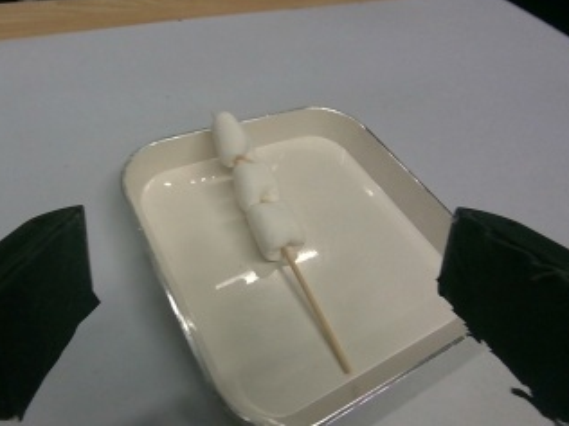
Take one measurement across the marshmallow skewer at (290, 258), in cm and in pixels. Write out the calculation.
Real size ≈ 14.2 cm
Edge pixels: (216, 115), (349, 372)
Size in the image = sqrt((349 - 216)^2 + (372 - 115)^2) = 289 px
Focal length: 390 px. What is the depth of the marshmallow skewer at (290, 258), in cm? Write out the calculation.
Depth = focal length * real size / size in the image = 390 * 14.2 / 289 = 19.2 cm
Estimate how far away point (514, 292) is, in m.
0.068
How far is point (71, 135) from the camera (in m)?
0.228
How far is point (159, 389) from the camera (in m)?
0.150
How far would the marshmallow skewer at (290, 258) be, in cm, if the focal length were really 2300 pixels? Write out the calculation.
Depth = focal length * real size / size in the image = 2300 * 14.2 / 289 = 113.0 cm
